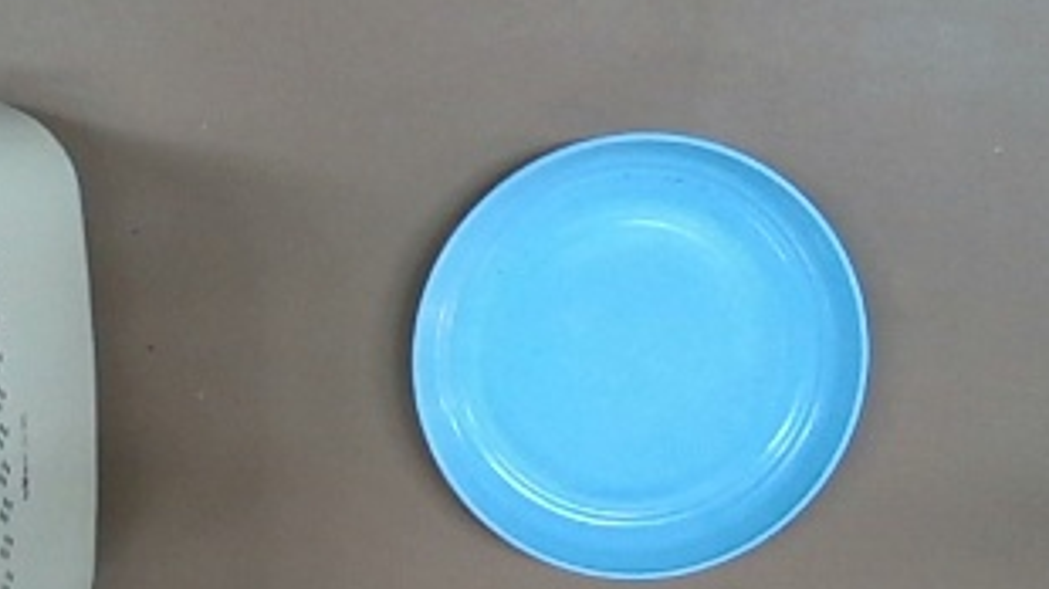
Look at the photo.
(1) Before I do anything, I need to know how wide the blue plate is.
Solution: Around 19.9 cm
